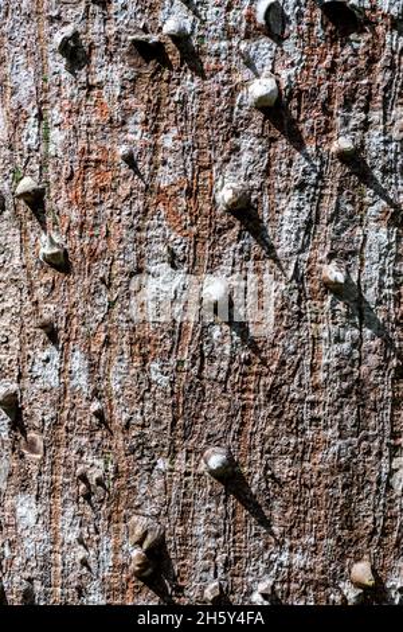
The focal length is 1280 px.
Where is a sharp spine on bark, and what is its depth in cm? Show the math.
Position in the image: (71, 49)
Edges: (66, 27), (78, 69)
Span in pixels = sqrt((78 - 66)^2 + (69 - 27)^2) = 44 px
Real span: about 2.6 cm
Distance from the camera = focal length * real span / span in pixels = 1280 * 2.6 / 44 = 75.6 cm
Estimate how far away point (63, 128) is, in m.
0.78
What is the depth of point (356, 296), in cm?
75.9
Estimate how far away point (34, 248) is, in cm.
79.0
